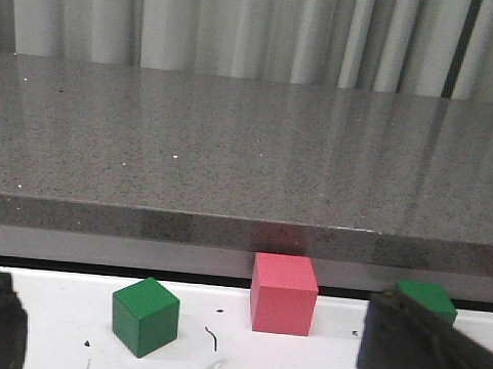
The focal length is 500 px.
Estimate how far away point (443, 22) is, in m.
1.03
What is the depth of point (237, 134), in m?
0.78
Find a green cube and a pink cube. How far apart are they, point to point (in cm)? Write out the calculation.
Green cube: pixel (145, 306), depth ~ 47.3 cm
Pink cube: pixel (283, 285), depth ~ 50.4 cm
Offset across the image ~ 13.6 cm
Depth offset = 50.4 - 47.3 = 3.1 cm
Straight-line distance = sqrt(offset across the image**2 + depth offset**2) = sqrt(13.6**2 + 3.1**2) = 13.9 cm
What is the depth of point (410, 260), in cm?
56.1
